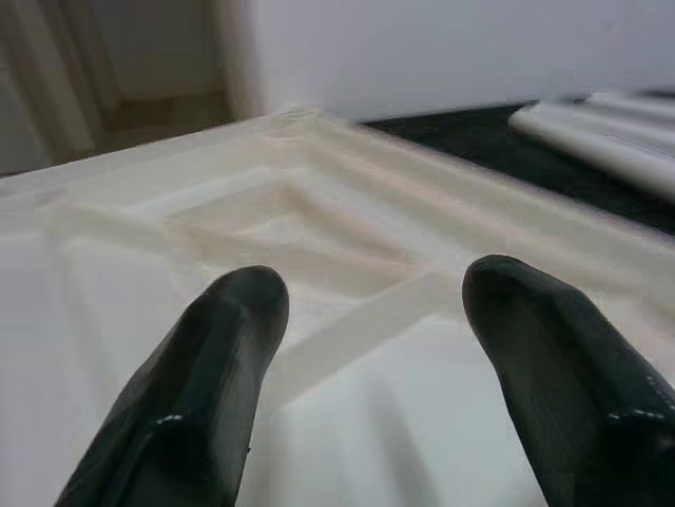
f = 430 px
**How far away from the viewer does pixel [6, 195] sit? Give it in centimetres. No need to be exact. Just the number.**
35

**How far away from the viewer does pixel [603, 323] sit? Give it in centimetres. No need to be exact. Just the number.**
7

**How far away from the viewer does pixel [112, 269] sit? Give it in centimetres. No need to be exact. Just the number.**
29

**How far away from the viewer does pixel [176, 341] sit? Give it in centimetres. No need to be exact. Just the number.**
7

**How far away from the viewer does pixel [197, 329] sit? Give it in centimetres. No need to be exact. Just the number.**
7

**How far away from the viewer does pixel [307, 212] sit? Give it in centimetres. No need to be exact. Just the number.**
36

